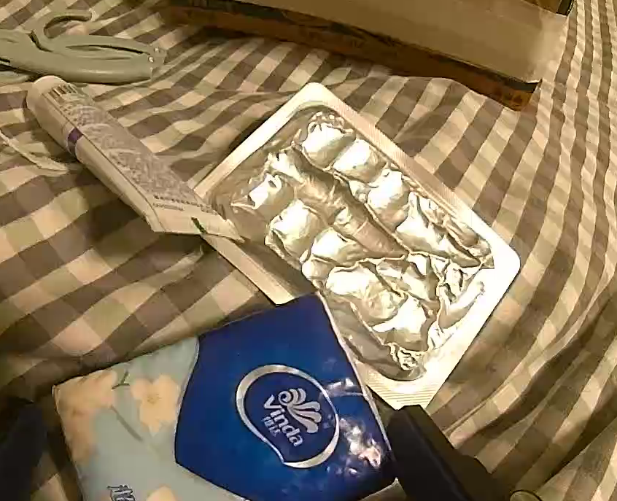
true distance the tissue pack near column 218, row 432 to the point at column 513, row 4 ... 20 cm.
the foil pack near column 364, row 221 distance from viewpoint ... 13 cm.
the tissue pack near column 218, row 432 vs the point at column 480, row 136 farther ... The point at column 480, row 136.
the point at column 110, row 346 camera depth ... 11 cm.
